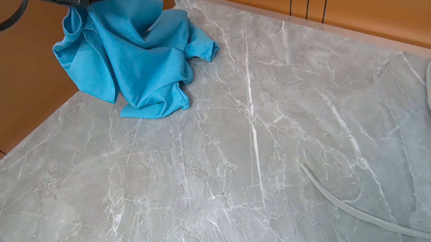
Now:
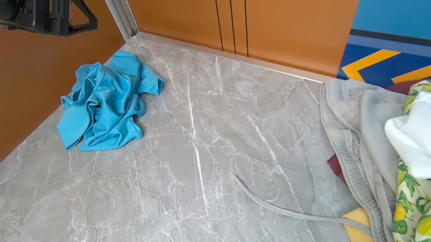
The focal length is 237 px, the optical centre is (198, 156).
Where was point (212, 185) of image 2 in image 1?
[271, 173]
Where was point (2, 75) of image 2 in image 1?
[49, 29]
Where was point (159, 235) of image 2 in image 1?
[204, 222]
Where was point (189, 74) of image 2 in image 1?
[248, 40]
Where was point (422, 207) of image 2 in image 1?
out of view
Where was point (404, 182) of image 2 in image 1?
out of view
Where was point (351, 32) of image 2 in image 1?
out of view
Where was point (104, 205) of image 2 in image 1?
[144, 179]
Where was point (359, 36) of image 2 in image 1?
out of view
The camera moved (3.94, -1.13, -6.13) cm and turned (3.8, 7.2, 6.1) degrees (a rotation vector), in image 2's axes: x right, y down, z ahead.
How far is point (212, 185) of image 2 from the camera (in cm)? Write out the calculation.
In image 1: (271, 173)
Lens distortion: small
Corrected for the turn = (271, 173) rotated by (-3.8, -7.2, -6.1) degrees = (242, 182)
Disparity in x = 242 − 212 = 30 px
Pixels from centre = 242 − 198 = 44 px
Depth = (focal length × move right − pixels from centre × move ahead) / disparity = (237 × 3.94 − 44 × (-6.13)) / 30 = (933.78 − (-269.72)) / 30 = 1203.5 / 30 = 40.1 cm
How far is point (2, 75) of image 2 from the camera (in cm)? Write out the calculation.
In image 1: (49, 29)
Lens distortion: small, but non-square pixels can throw off triangulation
Estimated depth ≈ 56.2 cm
